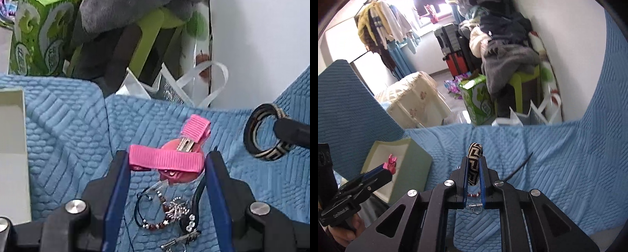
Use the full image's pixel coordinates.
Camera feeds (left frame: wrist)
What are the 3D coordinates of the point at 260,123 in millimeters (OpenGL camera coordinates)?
(95, 1, -226)

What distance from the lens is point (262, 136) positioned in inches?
17.45

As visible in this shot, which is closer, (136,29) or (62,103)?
(62,103)

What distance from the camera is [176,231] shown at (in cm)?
30.3

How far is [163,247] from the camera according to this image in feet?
0.922

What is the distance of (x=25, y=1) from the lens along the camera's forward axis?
2.009 ft

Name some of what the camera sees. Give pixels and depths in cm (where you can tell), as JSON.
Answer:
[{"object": "pink ribbon hair clip", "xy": [166, 158], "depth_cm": 12.1}, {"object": "key ring", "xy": [170, 207]}]

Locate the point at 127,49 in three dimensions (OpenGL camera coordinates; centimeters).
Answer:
(-8.2, 22.6, -75.1)

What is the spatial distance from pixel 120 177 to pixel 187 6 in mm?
638

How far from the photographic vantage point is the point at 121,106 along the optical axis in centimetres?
39.3

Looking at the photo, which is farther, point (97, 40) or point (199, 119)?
point (97, 40)

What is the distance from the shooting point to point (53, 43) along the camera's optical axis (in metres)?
0.772

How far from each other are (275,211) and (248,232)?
0.012 m

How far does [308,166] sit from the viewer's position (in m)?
0.459

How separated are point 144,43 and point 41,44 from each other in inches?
12.44

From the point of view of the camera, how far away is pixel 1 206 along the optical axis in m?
0.233

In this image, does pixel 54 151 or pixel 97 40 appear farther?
pixel 97 40
